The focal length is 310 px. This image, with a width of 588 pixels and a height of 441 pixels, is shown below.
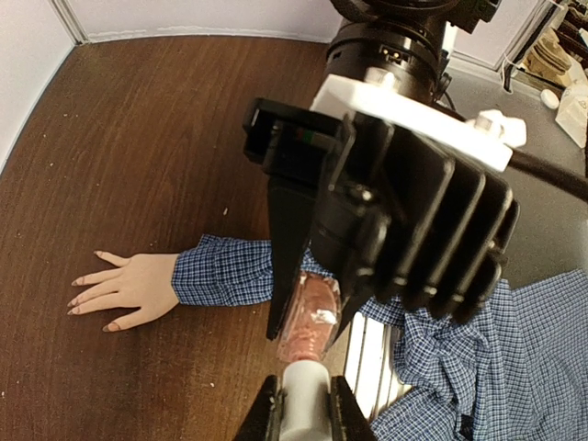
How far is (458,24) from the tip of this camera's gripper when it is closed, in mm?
215

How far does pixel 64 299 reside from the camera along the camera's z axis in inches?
13.99

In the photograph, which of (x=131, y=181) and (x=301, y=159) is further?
(x=131, y=181)

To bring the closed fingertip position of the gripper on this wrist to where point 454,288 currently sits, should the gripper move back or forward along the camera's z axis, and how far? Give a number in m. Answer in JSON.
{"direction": "back", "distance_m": 0.052}

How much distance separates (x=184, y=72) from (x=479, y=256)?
22.95 inches

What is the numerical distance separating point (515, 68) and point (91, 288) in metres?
0.856

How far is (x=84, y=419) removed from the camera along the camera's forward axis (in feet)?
0.999

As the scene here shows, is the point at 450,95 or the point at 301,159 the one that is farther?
the point at 450,95

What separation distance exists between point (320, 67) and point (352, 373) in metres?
0.483

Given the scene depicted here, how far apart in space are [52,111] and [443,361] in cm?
78.9

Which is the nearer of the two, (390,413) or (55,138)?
(390,413)

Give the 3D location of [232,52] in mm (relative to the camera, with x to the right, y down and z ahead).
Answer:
(-128, -329, 501)

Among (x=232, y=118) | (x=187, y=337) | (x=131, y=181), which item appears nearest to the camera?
(x=187, y=337)

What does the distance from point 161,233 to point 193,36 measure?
420 mm

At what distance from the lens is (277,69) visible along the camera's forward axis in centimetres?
48.8

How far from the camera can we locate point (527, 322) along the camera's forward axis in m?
0.357

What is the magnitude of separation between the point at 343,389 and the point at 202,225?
0.354 m

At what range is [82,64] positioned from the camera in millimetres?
502

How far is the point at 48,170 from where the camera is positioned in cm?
41.9

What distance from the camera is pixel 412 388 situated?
13.29 inches

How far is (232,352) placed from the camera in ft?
1.148

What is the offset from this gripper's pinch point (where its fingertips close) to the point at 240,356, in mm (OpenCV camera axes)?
(-76, 100, 256)

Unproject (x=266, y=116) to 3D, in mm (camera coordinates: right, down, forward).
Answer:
(-14, -44, 114)

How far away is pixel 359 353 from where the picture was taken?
1.158 ft

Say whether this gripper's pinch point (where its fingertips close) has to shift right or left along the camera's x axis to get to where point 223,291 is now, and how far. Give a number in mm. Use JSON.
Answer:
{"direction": "left", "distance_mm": 89}

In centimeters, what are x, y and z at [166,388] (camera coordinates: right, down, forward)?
(-17.1, 20.0, 33.1)

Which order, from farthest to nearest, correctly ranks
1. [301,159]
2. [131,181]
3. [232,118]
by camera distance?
[232,118], [131,181], [301,159]
